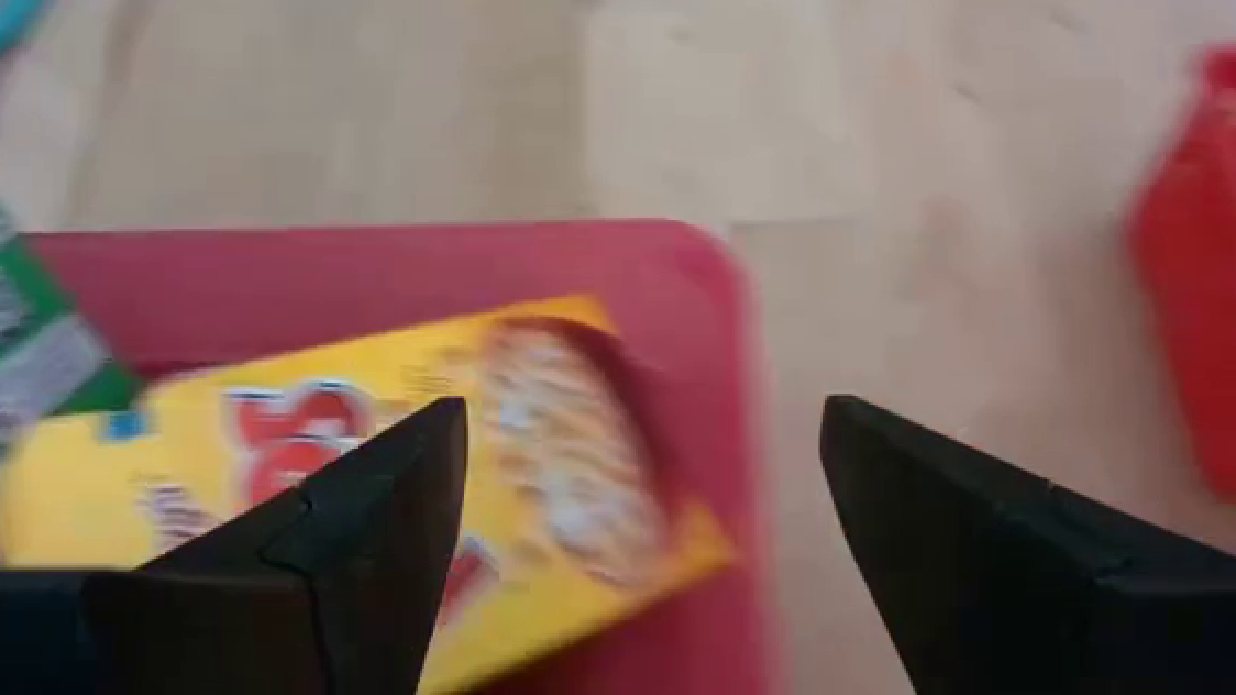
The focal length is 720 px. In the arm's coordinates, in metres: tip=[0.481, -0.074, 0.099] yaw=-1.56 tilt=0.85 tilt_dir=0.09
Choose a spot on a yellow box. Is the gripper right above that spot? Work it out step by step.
Yellow box: pixel (586, 533)
Where the gripper would land: (641, 491)
Gap right in the image ~ -0.011 m
Gap up in the image ~ -0.009 m
Image right, in the arm's axes = (cos(yaw), sin(yaw)) = (cos(-1.56), sin(-1.56)) = (0.011, -1.000)
Image up, in the arm's axes = (-sin(yaw), cos(yaw)) = (1.000, 0.011)
Move = gap right * image right + gap up * image up = -0.011 * (0.011, -1.000) + (-0.009) * (1.000, 0.011) = (-0.009, 0.011) m
Goal = tip + move = (0.481, -0.074) + (-0.009, 0.011) = (0.472, -0.063) m
Length of the move = sqrt((-0.009)**2 + 0.011**2) = 0.014 m
Lined up (within 0.02 m)? 0.014 < 0.02, so yes
